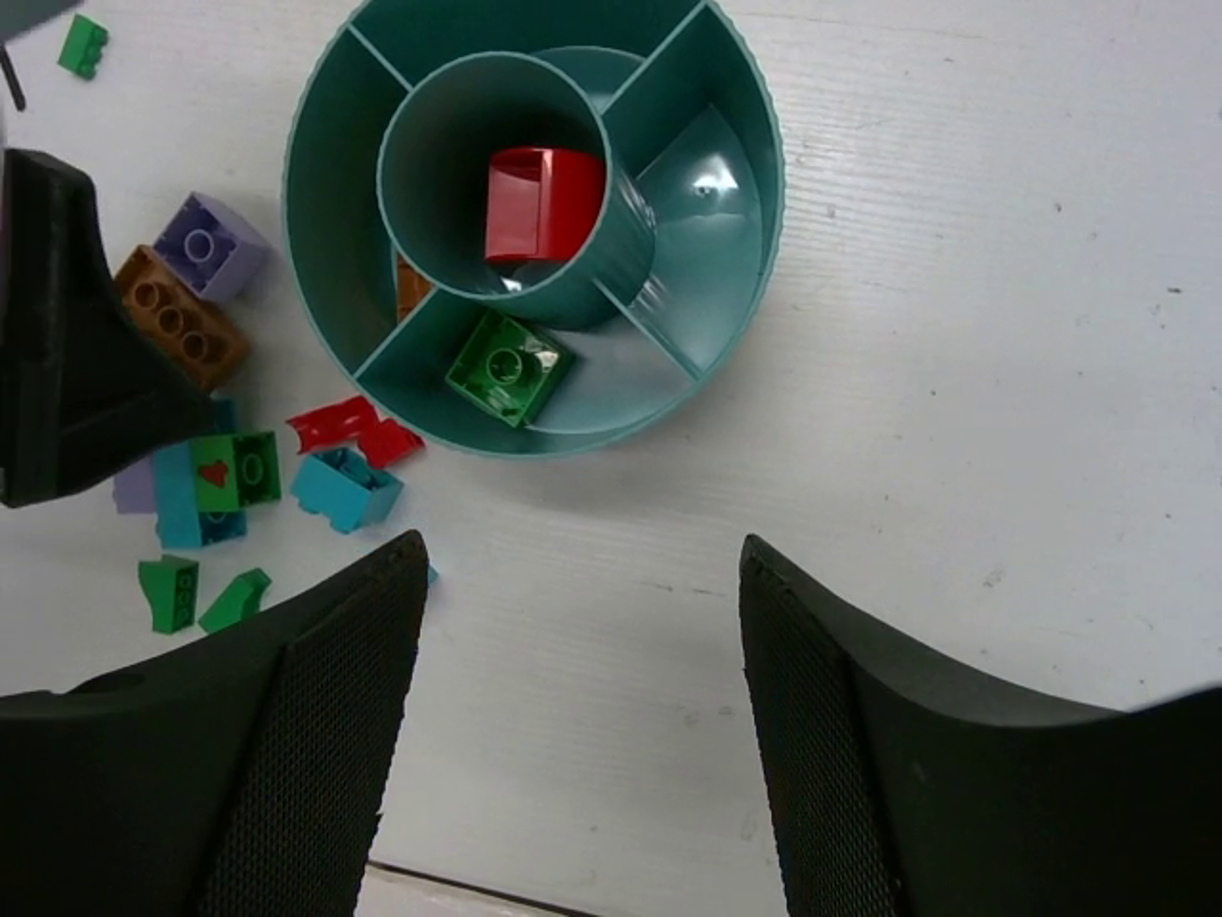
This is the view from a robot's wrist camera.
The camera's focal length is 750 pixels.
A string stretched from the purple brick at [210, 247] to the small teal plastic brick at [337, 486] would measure 0.122 metres.
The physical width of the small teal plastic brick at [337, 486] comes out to 0.041 metres.
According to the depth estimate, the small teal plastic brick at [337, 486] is 0.300 metres from the camera.
